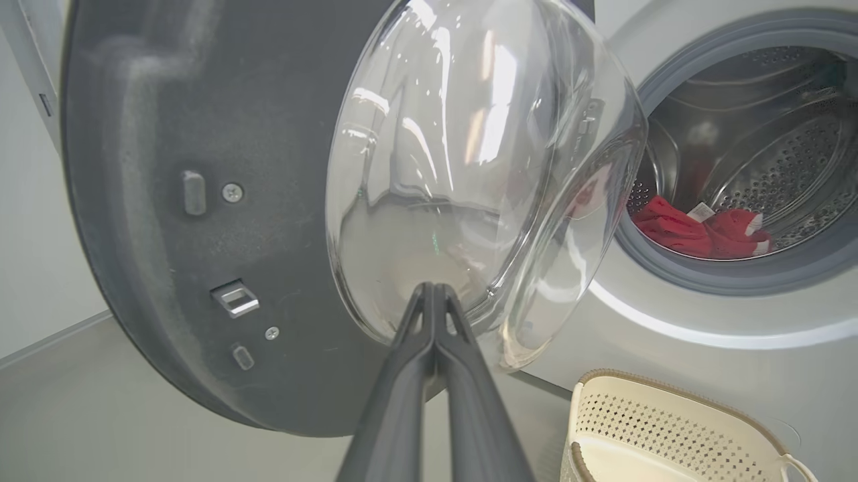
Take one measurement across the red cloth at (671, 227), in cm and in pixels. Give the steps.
Real size ≈ 11.7 cm
Opposite edges: (642, 208), (709, 253)
Size in the image = √((709 − 642)² + (253 − 208)²) = 81 px
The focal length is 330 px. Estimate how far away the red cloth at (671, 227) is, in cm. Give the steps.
Depth = focal length × real size ÷ size in the image = 330 × 11.7 ÷ 81 = 47.7 cm
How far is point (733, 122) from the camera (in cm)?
58.4
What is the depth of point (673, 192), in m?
0.675
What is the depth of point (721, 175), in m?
0.629
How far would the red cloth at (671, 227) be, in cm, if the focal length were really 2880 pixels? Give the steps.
Depth = focal length × real size ÷ size in the image = 2880 × 11.7 ÷ 81 = 416.0 cm
